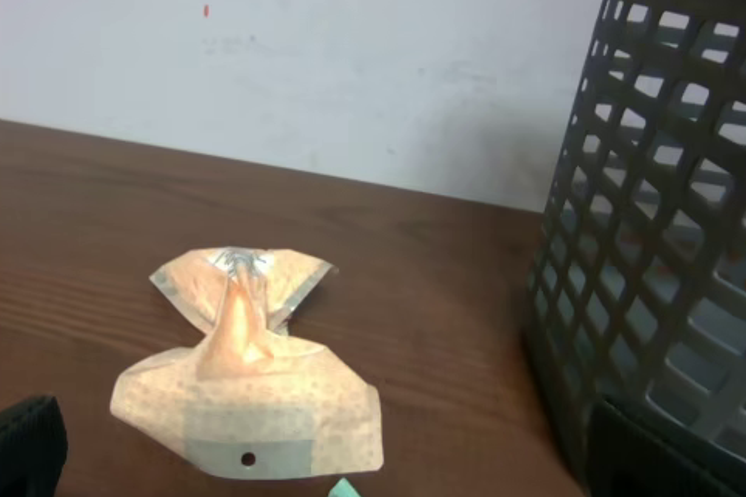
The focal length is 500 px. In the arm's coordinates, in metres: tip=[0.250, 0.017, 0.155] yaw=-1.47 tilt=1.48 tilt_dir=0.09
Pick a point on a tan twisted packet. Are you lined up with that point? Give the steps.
Tan twisted packet: pixel (253, 401)
Where the gripper would land if lowered vertically: below the image
Gap right in the image ≈ -0.009 m
Gap up in the image ≈ 0.118 m
Image right, in the arm's axes = (cos(yaw), sin(yaw)) = (cos(-1.47), sin(-1.47)) = (0.101, -0.995)
Image up, in the arm's axes = (-sin(yaw), cos(yaw)) = (0.995, 0.101)
Move = gap right × image right + gap up × image up = -0.009 × (0.101, -0.995) + 0.118 × (0.995, 0.101) = (0.117, 0.021) m
Goal = tip + move = (0.250, 0.017) + (0.117, 0.021) = (0.367, 0.038) m
Distance to move = √(0.117² + 0.021²) = 0.119 m
Lined up (within 0.02 m)? 0.119 ≥ 0.02, so no
